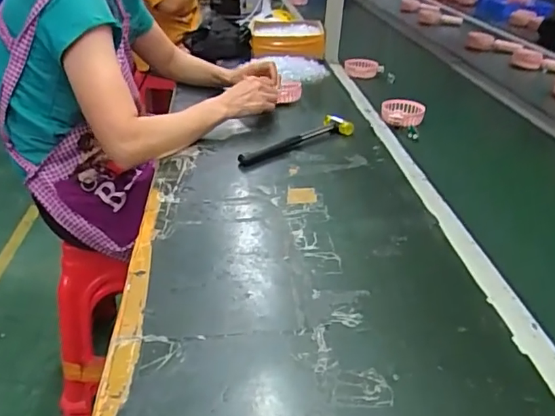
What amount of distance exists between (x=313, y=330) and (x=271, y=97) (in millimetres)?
556

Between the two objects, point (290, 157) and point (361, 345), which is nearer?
point (361, 345)

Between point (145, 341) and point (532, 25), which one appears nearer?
point (145, 341)

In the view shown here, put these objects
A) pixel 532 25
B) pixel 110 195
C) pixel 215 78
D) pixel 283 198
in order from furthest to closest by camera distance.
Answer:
pixel 532 25, pixel 215 78, pixel 110 195, pixel 283 198

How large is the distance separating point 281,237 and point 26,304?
1126 millimetres

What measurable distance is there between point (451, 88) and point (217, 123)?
0.637 meters

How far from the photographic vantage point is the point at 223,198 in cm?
74.9

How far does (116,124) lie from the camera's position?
83.4 cm

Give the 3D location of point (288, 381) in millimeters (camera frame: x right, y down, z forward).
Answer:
(10, 158, 468)

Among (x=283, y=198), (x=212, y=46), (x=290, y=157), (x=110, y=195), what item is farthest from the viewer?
(x=212, y=46)

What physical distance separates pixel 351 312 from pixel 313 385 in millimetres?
104

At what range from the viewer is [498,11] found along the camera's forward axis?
2.037 meters

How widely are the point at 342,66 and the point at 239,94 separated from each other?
0.456 meters

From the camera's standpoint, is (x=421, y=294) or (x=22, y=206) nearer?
(x=421, y=294)

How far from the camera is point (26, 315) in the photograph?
1.437 m

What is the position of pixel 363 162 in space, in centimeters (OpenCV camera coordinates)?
(13.9, -7.4, 83.5)

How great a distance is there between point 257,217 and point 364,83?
2.453 feet

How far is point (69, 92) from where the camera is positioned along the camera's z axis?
84.3 centimetres

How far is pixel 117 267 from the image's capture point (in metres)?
1.062

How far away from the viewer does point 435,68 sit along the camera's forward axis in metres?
1.318

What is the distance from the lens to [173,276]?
1.950 ft

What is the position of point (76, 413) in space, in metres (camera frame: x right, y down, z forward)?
(-0.480, 0.492, 1.234)

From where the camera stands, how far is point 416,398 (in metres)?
0.452
